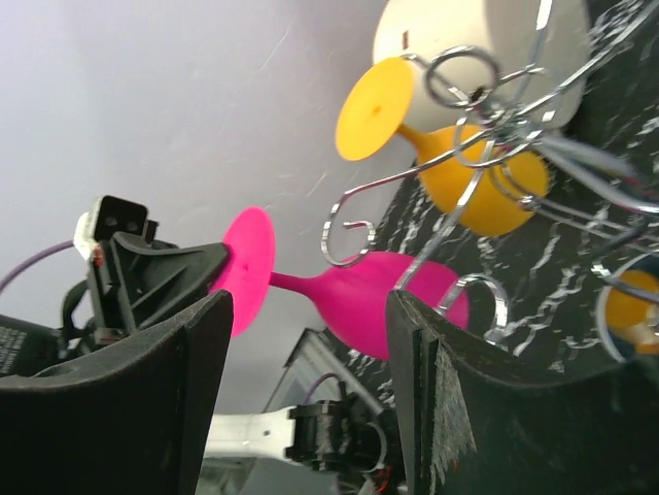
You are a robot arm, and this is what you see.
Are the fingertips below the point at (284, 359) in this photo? no
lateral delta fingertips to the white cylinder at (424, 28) 12.5 cm to the right
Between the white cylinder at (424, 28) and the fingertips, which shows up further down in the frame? the fingertips
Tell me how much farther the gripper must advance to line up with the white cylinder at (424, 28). 41.3 cm
